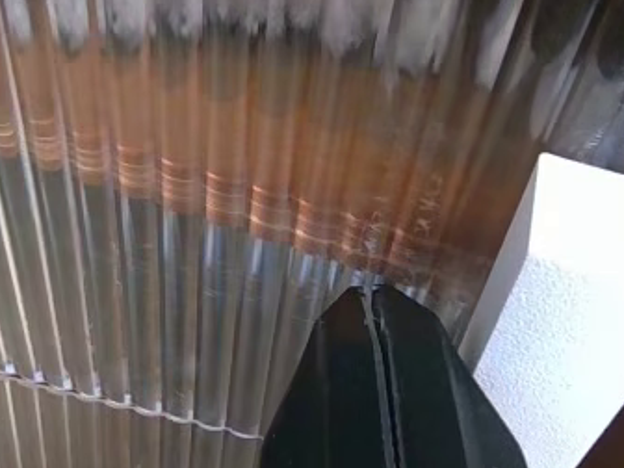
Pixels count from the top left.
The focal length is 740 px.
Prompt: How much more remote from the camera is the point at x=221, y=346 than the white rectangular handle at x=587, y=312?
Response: ~4.7 centimetres

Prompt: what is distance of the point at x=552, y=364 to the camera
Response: ~8.1 centimetres

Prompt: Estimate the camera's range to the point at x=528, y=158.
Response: ~8.9 centimetres

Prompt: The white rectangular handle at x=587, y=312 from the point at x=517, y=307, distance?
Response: ~0.7 centimetres

